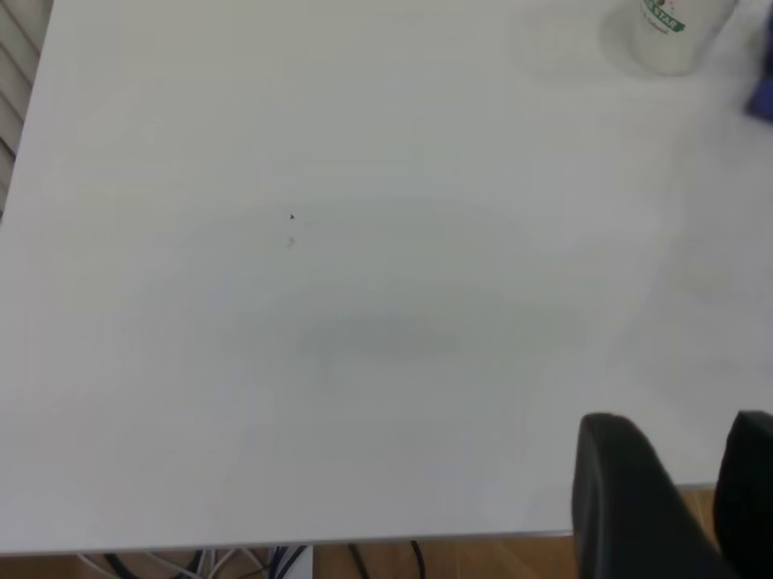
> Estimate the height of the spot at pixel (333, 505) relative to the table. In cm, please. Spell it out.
Zero centimetres
